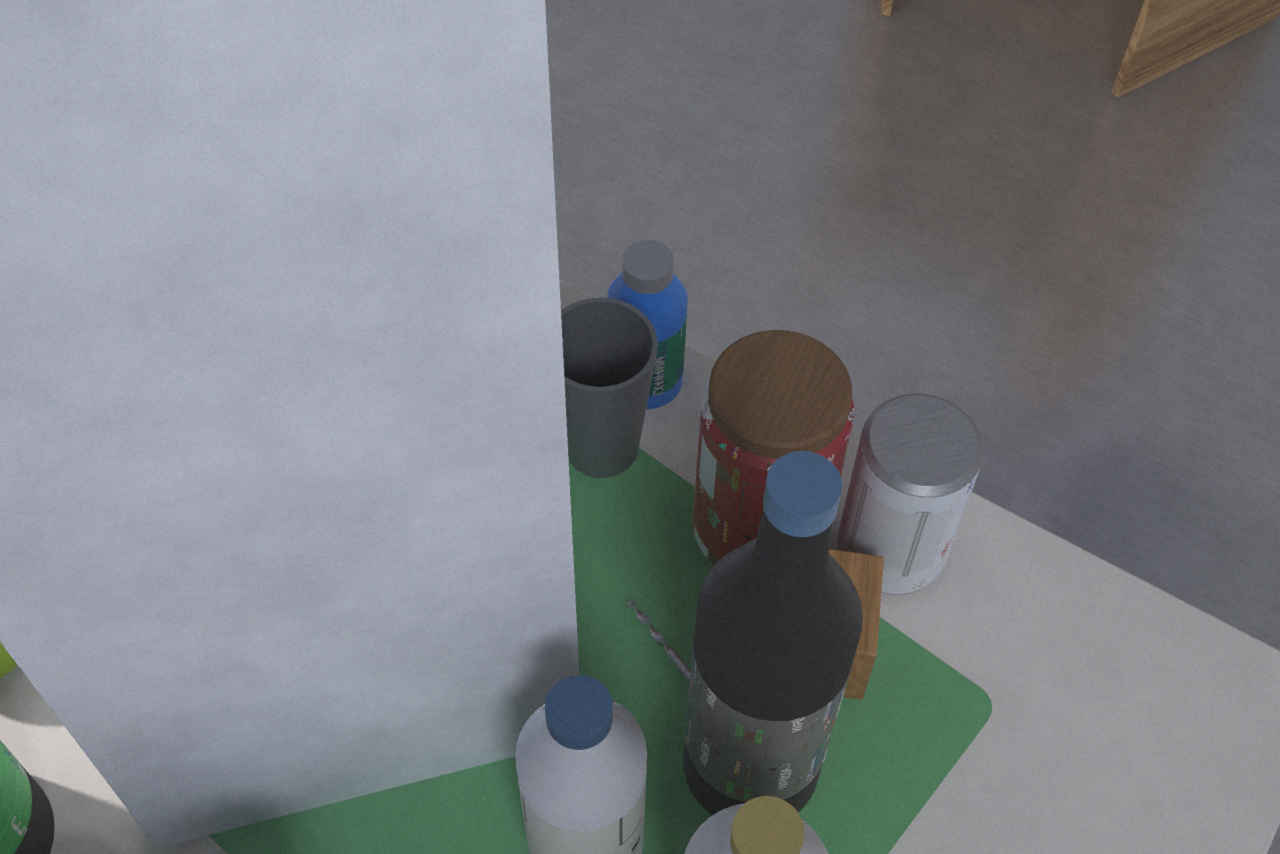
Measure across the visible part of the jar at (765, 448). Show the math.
Physical size ≈ 7.9 cm
Edge pixels: (698, 443), (845, 455)
Size in pixels = √((845 - 698)² + (455 - 443)²) = 147 px
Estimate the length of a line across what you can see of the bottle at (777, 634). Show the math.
Physical size ≈ 7.3 cm
Edge pixels: (695, 626), (858, 642)
Size in pixels = √((858 - 695)² + (642 - 626)²) = 164 px
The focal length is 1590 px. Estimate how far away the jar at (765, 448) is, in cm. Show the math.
Depth = focal length × physical size / size in pixels = 1590 × 7.9 / 147 = 85.4 cm
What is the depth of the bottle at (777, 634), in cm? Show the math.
Depth = focal length × physical size / size in pixels = 1590 × 7.3 / 164 = 70.8 cm
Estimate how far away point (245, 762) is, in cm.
79.4
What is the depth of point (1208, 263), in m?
2.286
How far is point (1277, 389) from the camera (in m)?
2.168
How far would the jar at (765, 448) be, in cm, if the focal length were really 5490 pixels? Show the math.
Depth = focal length × physical size / size in pixels = 5490 × 7.9 / 147 = 295.0 cm
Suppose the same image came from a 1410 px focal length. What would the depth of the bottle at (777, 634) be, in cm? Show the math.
Depth = focal length × physical size / size in pixels = 1410 × 7.3 / 164 = 62.8 cm
